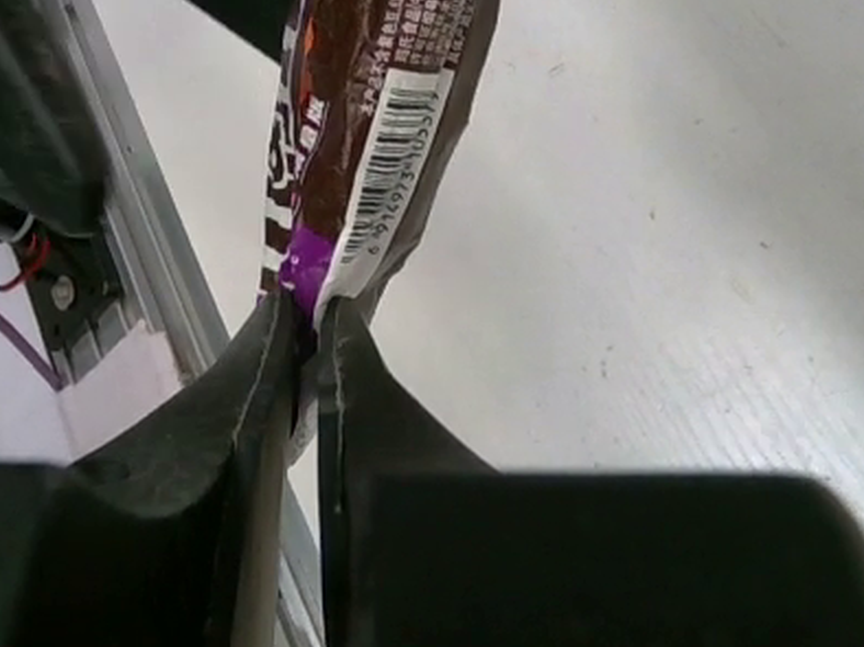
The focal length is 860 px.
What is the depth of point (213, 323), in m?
0.431
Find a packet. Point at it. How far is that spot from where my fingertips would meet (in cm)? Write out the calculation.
Where the fingertips would meet: at (312, 315), depth ≈ 14.9 cm
Packet: at (395, 9), depth ≈ 12.2 cm
Forward = object depth - fingertip depth = 12.2 - 14.9 = -2.7 cm
Right of the fingertips ≈ 1.3 cm
Down from the fingertips ≈ -4.6 cm
Straight-line distance = sqrt(forward^2 + right^2 + down^2) = sqrt((-2.7)^2 + 1.3^2 + (-4.6)^2) = 5.5 cm
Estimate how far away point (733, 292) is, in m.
0.274
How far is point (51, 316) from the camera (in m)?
0.515
